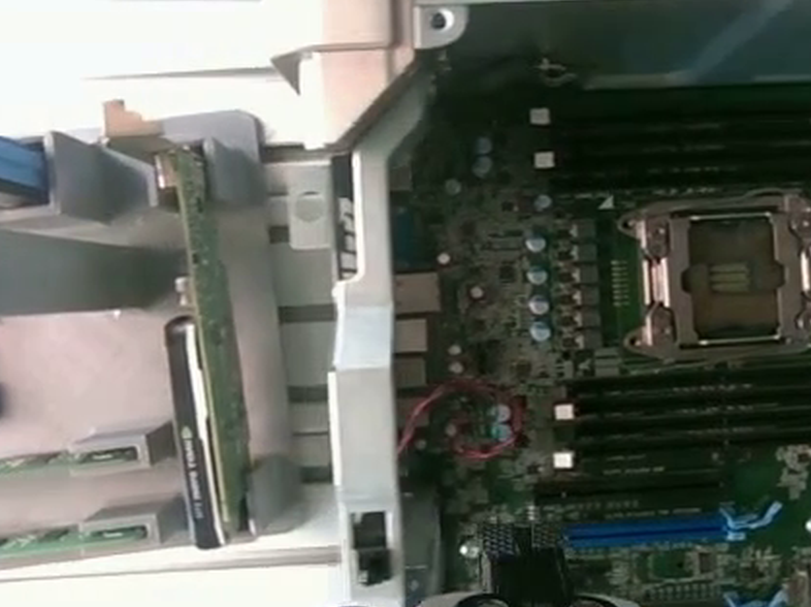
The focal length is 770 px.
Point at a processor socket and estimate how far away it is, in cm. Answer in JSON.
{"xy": [730, 264], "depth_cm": 36.1}
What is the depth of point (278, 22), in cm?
21.4
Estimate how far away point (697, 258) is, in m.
0.361
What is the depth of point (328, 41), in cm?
21.0
